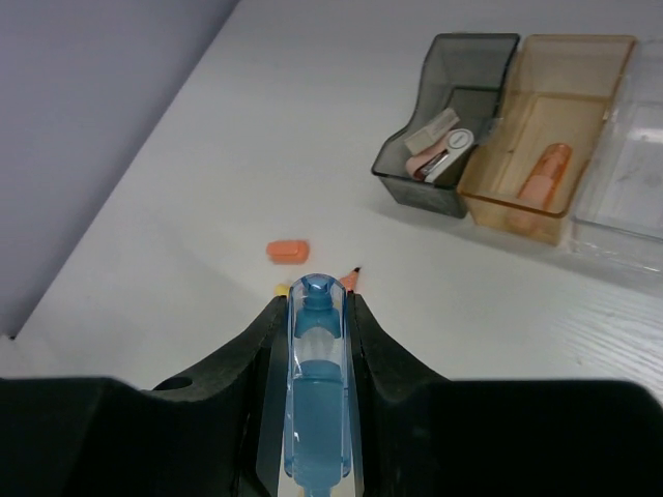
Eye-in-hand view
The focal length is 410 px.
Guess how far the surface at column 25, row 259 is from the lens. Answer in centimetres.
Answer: 61.0 centimetres.
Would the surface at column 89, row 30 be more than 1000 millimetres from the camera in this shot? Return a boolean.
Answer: False
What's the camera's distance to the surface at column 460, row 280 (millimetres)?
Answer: 357 millimetres.
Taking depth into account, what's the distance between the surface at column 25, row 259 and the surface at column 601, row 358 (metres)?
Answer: 0.733 metres.
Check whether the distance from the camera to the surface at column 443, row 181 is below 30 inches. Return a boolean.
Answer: True
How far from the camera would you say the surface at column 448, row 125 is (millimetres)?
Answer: 384 millimetres.
